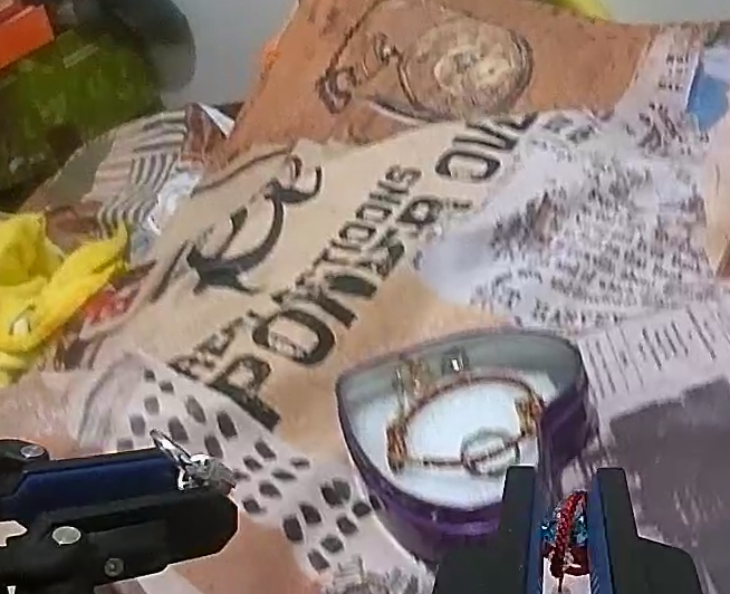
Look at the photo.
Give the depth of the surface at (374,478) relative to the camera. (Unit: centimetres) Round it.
24cm.
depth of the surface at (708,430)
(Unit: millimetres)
243mm from the camera.
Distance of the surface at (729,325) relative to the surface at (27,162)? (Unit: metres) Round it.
Looks like 1.71m.
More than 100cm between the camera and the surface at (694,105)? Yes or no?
No
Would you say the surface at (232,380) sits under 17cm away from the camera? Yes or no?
No
